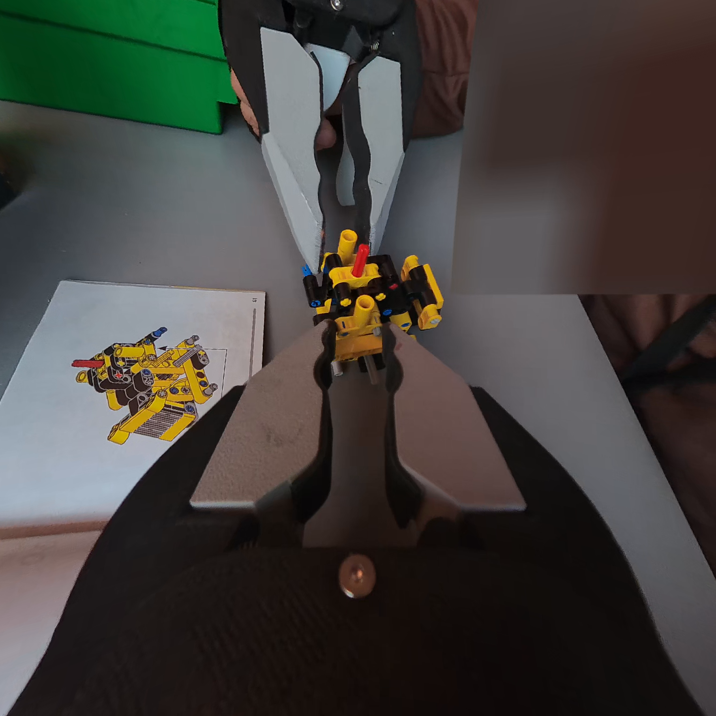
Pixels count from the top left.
So which is further, the grey bench at (146, 205) or the spot at pixel (235, 523)? Answer: grey bench at (146, 205)
Let me know the depth of the open booklet at (64, 385). Measure in cm. Just the number. Answer: 14.1
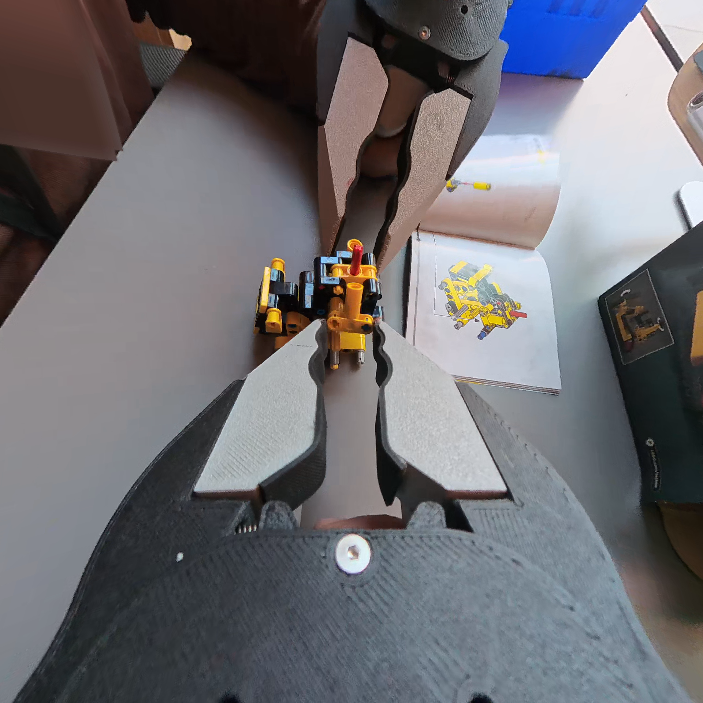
So which is further, the blue bin at (570, 34) or the spot at pixel (425, 76)? Answer: blue bin at (570, 34)
Let me know the depth of the model at (304, 296). Measure in cm. Just the number. Answer: 14.7
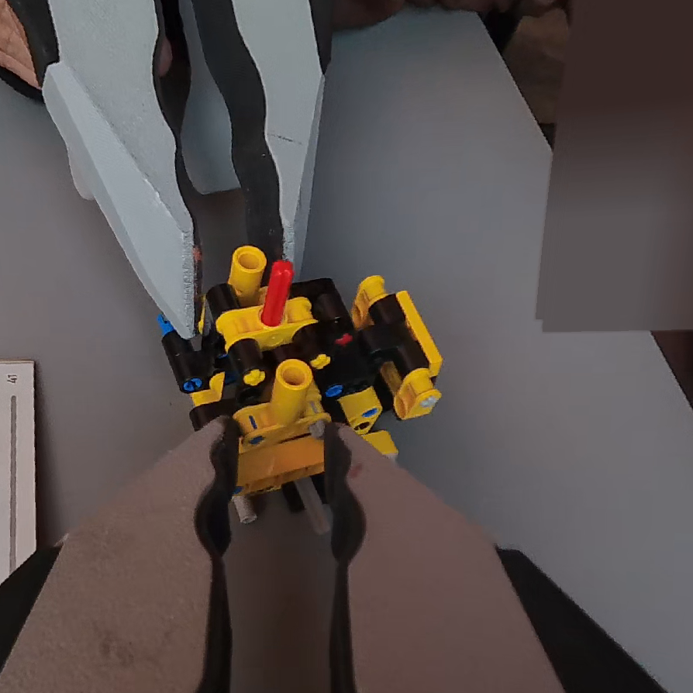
So which is further, the lego model at (289, 370) or the spot at pixel (456, 257)? Answer: spot at pixel (456, 257)
Let me know the depth of the spot at pixel (415, 54). Measure in cm. Just the number. Answer: 35.9
